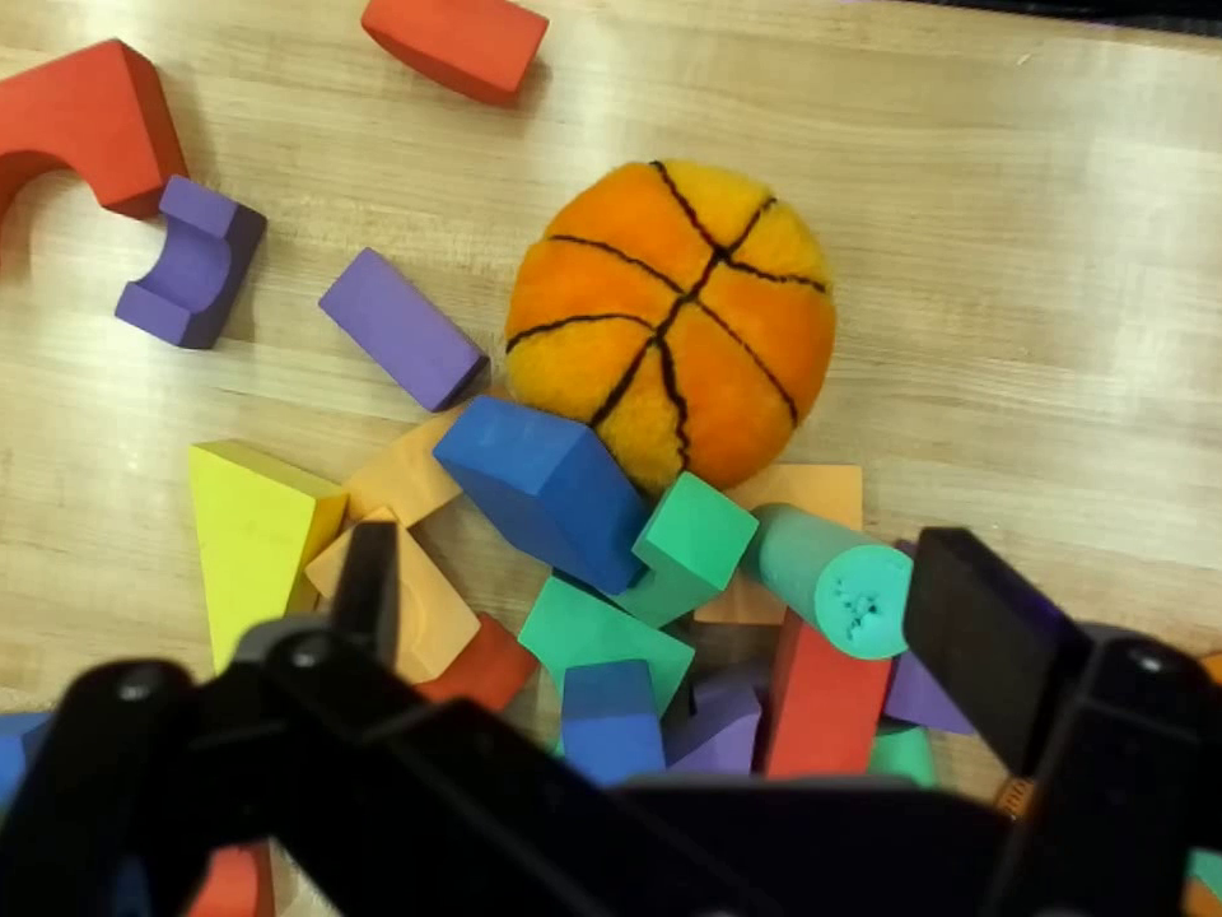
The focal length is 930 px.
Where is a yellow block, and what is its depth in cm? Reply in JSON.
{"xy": [271, 507], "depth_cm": 44.8}
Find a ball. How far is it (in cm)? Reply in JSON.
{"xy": [672, 307], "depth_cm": 36.1}
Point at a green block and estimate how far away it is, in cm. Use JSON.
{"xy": [577, 632], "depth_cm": 43.7}
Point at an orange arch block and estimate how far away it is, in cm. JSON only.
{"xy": [73, 116], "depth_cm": 45.1}
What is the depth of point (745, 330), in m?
0.36
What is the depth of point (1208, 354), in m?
0.43
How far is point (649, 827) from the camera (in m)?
0.08
